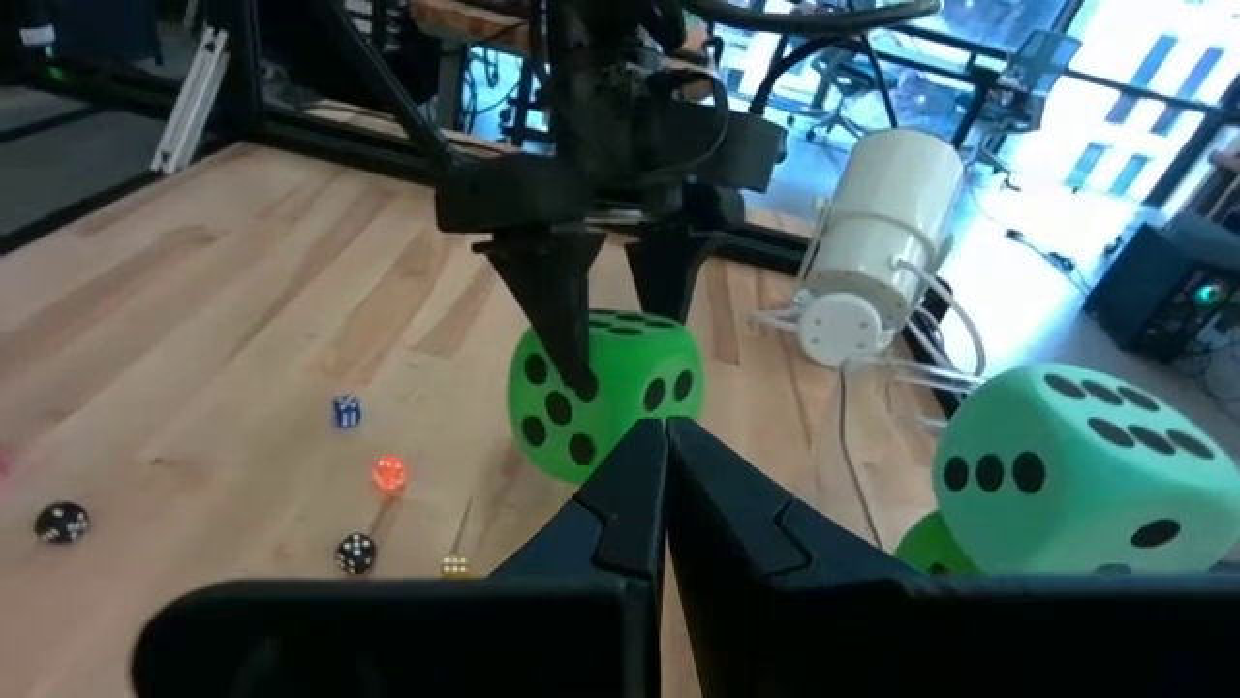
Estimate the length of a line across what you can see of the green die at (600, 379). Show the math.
Physical size ≈ 10.3 cm
Endpoints: (514, 429), (687, 330)
Size in pixels = √((687 - 514)² + (429 - 330)²) = 199 px
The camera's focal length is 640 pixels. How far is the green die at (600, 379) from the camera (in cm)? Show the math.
Distance = focal length · physical size / size in pixels = 640 · 10.3 / 199 = 33.1 cm
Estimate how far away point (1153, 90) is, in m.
3.552
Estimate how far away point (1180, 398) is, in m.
2.673
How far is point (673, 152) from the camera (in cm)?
28.3
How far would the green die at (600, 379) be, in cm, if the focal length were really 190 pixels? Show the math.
Distance = focal length · physical size / size in pixels = 190 · 10.3 / 199 = 9.8 cm
